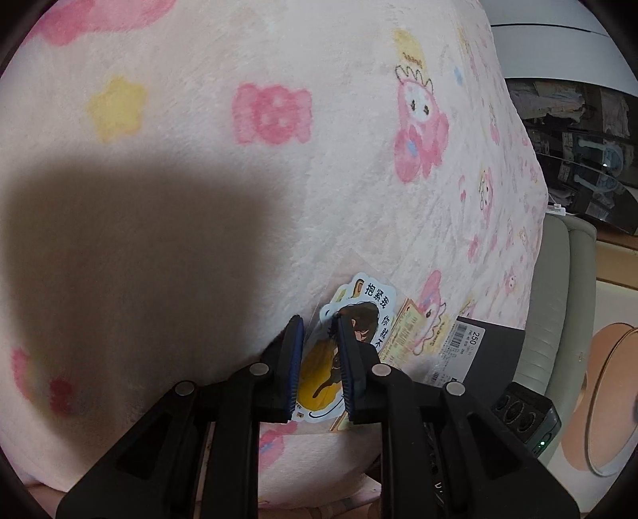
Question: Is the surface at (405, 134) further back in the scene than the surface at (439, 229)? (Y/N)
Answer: N

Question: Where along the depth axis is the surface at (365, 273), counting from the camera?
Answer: 114 mm

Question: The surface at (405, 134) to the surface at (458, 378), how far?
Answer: 262 mm

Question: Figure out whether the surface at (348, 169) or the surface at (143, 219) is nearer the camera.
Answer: the surface at (143, 219)

